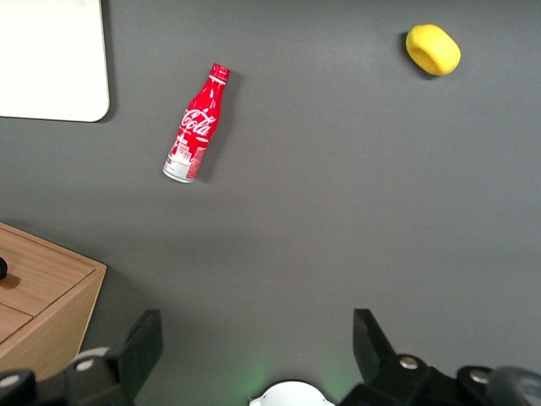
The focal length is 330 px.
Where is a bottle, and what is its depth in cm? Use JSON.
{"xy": [201, 114], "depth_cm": 48.2}
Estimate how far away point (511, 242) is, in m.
0.585
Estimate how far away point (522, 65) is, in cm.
50.2
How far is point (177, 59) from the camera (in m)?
0.511
